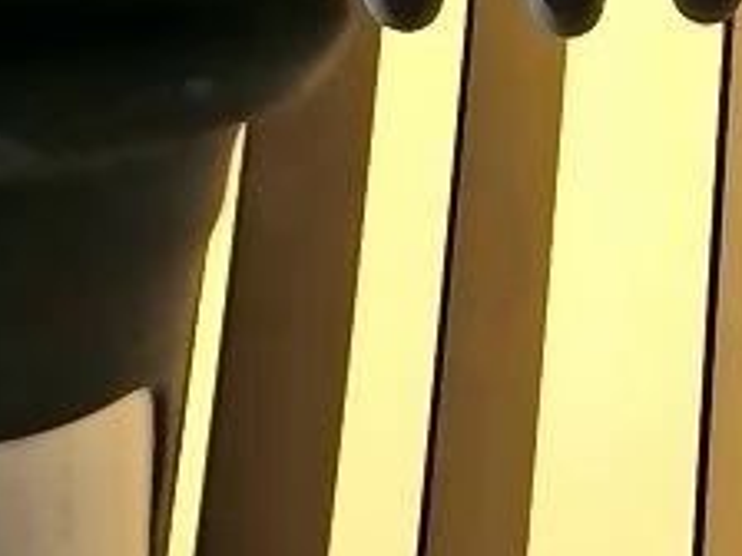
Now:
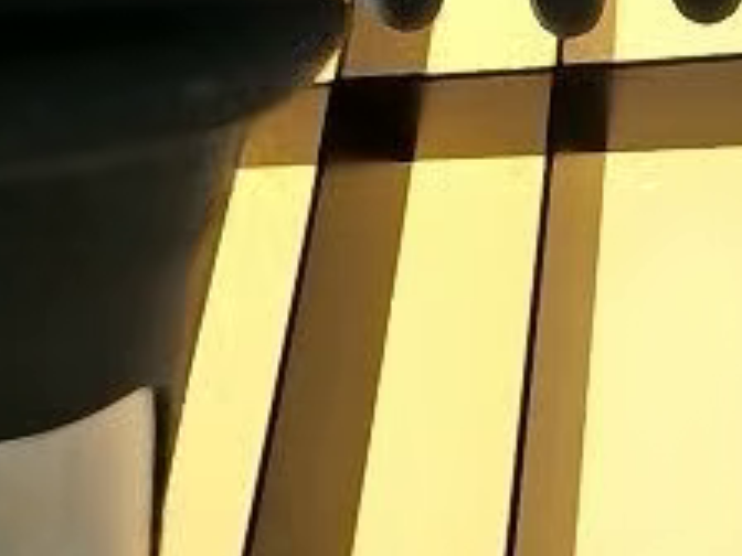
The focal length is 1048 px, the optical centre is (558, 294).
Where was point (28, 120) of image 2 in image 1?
on the gripper
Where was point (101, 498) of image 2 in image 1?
on the gripper
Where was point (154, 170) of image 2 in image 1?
on the gripper
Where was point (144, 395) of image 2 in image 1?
on the gripper
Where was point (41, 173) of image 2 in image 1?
on the gripper
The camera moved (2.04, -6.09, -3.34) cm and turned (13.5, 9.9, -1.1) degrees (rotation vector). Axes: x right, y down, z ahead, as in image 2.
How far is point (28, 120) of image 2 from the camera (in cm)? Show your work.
Match in image 1: it moves with the camera, so can't triangulate
Depth: about 4.7 cm
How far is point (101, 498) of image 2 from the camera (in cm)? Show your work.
Match in image 1: it moves with the camera, so can't triangulate
Depth: about 6.1 cm
